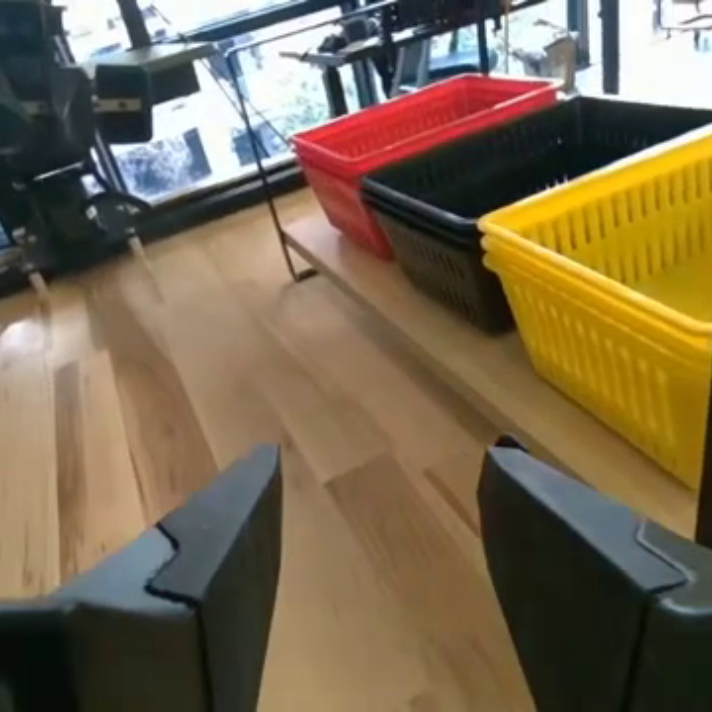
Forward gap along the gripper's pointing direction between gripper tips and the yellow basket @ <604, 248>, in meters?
Around 0.171 m.
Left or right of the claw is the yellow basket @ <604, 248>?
Right.
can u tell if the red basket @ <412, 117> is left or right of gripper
Right.
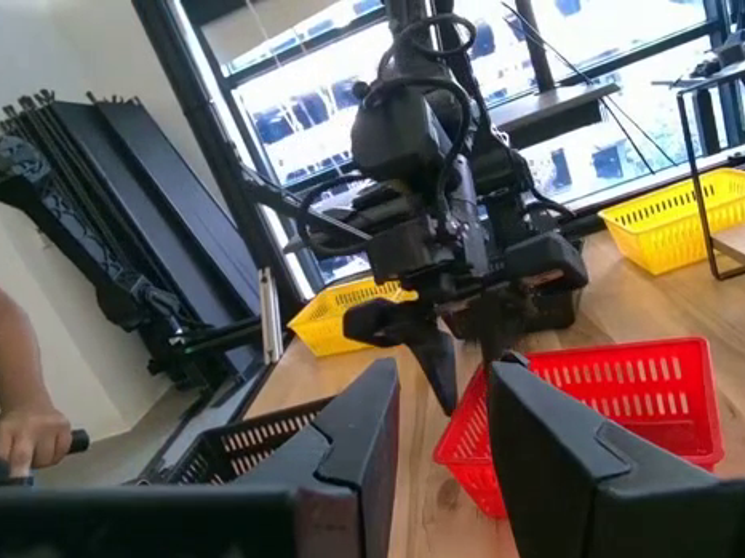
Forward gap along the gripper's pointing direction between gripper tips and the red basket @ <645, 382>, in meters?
Around 0.197 m.
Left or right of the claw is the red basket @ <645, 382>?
Right.
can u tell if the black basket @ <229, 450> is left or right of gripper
Left.
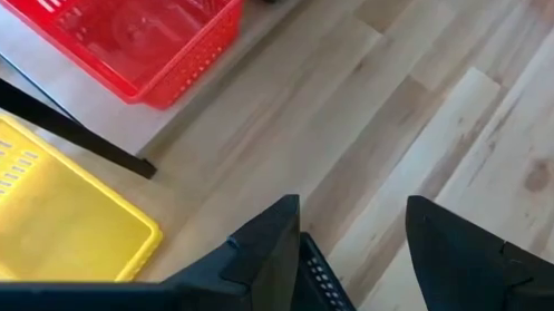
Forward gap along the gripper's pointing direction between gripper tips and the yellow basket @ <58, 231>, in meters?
Around 0.152 m.
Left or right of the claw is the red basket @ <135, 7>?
Left.
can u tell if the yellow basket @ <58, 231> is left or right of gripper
Left.
